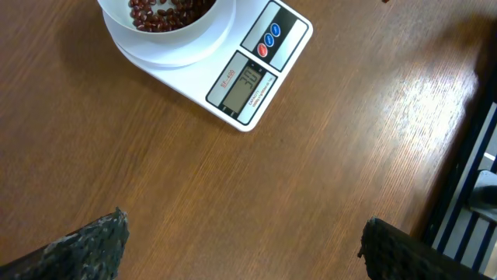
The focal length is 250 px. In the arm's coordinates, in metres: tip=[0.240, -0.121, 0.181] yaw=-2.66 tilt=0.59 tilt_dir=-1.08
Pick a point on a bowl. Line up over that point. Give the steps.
Bowl: at (121, 12)
Spot straight below the gripper: (249, 193)
Error right in the picture ≈ -0.127 m
Error up in the picture ≈ 0.179 m
Picture right, in the arm's axes = (cos(yaw), sin(yaw)) = (cos(-2.66), sin(-2.66)) = (-0.886, -0.463)
Picture up, in the arm's axes = (-sin(yaw), cos(yaw)) = (0.463, -0.886)
Move = error right × picture right + error up × picture up = -0.127 × (-0.886, -0.463) + 0.179 × (0.463, -0.886) = (0.195, -0.100) m
Goal = tip + move = (0.240, -0.121) + (0.195, -0.100) = (0.435, -0.221) m
Length of the move = √(0.195² + (-0.100)²) = 0.219 m
Lined up to begin with (within 0.02 m)? 0.219 ≥ 0.02, so no
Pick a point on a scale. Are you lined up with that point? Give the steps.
Scale: at (227, 68)
Spot straight below the gripper: (249, 193)
Error right in the picture ≈ -0.026 m
Error up in the picture ≈ 0.136 m
Picture right, in the arm's axes = (cos(yaw), sin(yaw)) = (cos(-2.66), sin(-2.66)) = (-0.886, -0.463)
Picture up, in the arm's axes = (-sin(yaw), cos(yaw)) = (0.463, -0.886)
Move = error right × picture right + error up × picture up = -0.026 × (-0.886, -0.463) + 0.136 × (0.463, -0.886) = (0.086, -0.108) m
Goal = tip + move = (0.240, -0.121) + (0.086, -0.108) = (0.326, -0.229) m
Length of the move = √(0.086² + (-0.108)²) = 0.138 m
Lined up (within 0.02 m)? 0.138 ≥ 0.02, so no
